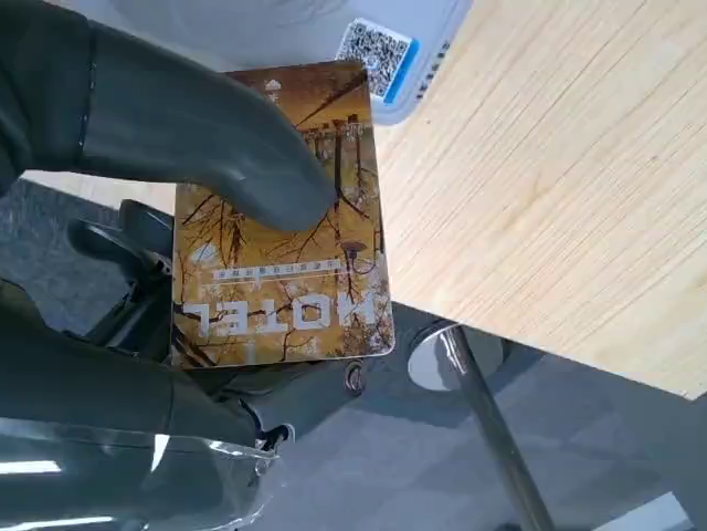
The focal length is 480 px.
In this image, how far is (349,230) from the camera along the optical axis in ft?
0.40

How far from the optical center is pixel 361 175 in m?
0.12

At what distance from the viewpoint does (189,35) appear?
0.493ft

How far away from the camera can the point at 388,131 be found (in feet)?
0.64

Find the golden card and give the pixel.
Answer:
(289,266)

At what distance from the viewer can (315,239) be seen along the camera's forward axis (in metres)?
0.12

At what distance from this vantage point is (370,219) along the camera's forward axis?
121mm

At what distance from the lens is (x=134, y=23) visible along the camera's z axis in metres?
0.14
